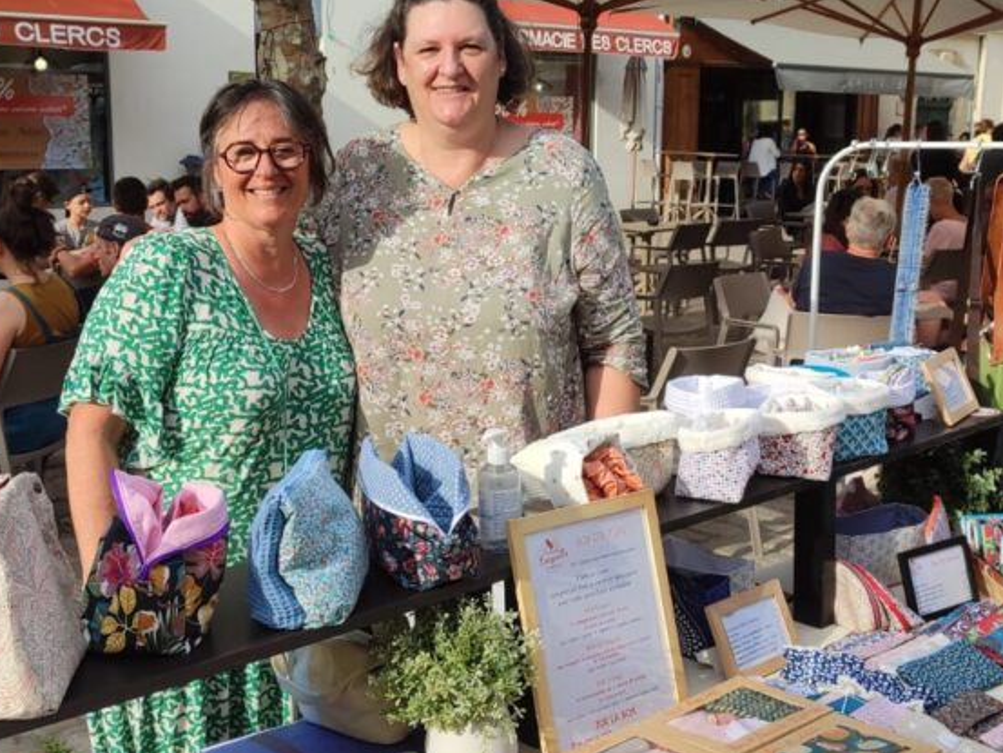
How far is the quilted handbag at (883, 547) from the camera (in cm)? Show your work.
Edge pixels: (835, 535), (951, 535)
Real size: about 25.2 cm
Apparent size = 951 - 835 = 116 px
Focal length: about 1250 px
Distance = focal length * real size / apparent size = 1250 * 25.2 / 116 = 271.6 cm
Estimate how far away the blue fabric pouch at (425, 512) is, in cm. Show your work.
Edge pixels: (417, 433), (417, 591)
Real size: about 22.9 cm
Apparent size = 591 - 433 = 158 px
Distance = focal length * real size / apparent size = 1250 * 22.9 / 158 = 181.2 cm
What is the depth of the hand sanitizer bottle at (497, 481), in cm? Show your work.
Edge pixels: (494, 429), (493, 547)
Real size: about 18.5 cm
Apparent size = sqrt((494 - 493)^2 + (547 - 429)^2) = 118 px
Distance = focal length * real size / apparent size = 1250 * 18.5 / 118 = 196.0 cm
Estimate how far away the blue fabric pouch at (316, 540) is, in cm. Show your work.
Edge pixels: (311, 449), (310, 630)
Real size: about 24.3 cm
Apparent size = sqrt((311 - 310)^2 + (630 - 449)^2) = 181 px
Distance = focal length * real size / apparent size = 1250 * 24.3 / 181 = 167.8 cm
